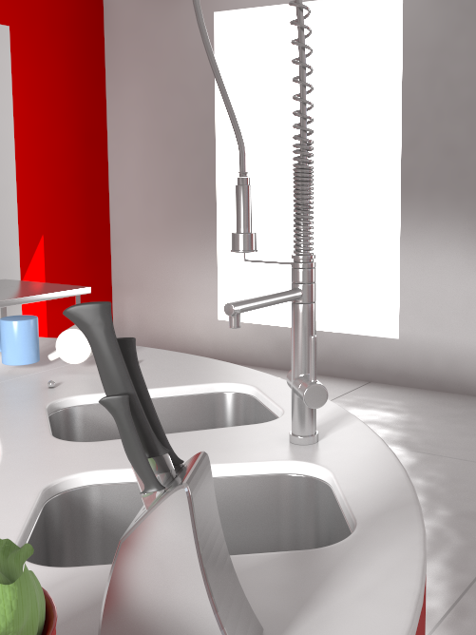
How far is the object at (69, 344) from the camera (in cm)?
191.0
